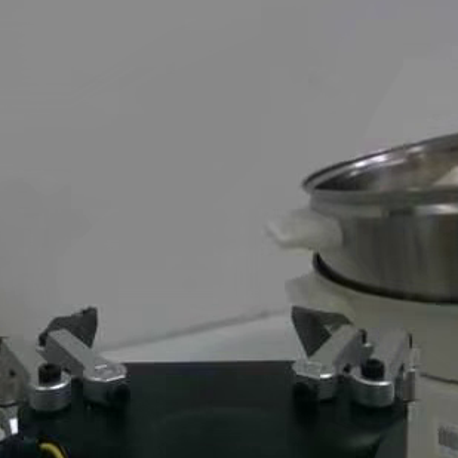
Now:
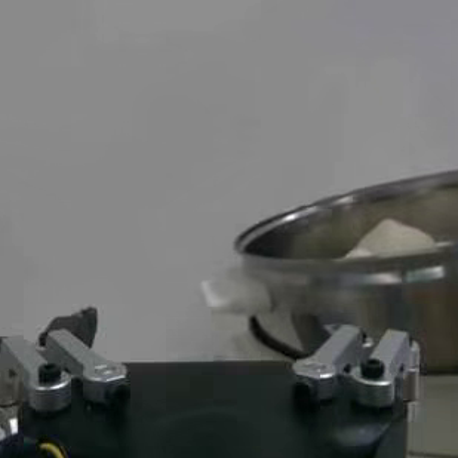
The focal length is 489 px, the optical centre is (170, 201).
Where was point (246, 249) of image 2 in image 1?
[316, 188]
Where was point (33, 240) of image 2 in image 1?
[90, 190]
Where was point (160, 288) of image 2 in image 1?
[213, 240]
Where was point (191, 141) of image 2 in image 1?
[249, 94]
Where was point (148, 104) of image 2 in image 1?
[207, 56]
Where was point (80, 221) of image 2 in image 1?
[136, 172]
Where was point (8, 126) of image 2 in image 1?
[67, 77]
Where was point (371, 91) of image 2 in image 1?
[438, 44]
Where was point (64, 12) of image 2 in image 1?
out of view
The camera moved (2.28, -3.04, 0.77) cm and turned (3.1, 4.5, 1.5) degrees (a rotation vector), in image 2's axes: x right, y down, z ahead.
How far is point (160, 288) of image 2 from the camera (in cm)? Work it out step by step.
Match in image 1: (213, 240)
Lens distortion: small
Corrected for the turn = (213, 240) rotated by (-3.1, -4.5, -1.5) degrees = (176, 266)
Shift in y = 266 - 288 = -22 px
Pixels from centre = 266 - 201 = 65 px
Depth = (focal length * move down - pixels from centre * move ahead) / shift = (489 * (-3.04) - 65 * 0.77) / (-22) = (-1486.56 - 50.05) / (-22) = -1536.61 / (-22) = 69.8 cm
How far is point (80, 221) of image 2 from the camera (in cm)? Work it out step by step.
Match in image 1: (136, 172)
Lens distortion: small
Corrected for the turn = (136, 172) rotated by (-3.1, -4.5, -1.5) degrees = (97, 200)
Shift in y = 200 - 221 = -21 px
Pixels from centre = 200 - 201 = -1 px
Depth = (focal length * move down - pixels from centre * move ahead) / shift = (489 * (-3.04) - (-1) * 0.77) / (-21) = (-1486.56 - (-0.77)) / (-21) = -1485.79 / (-21) = 70.8 cm
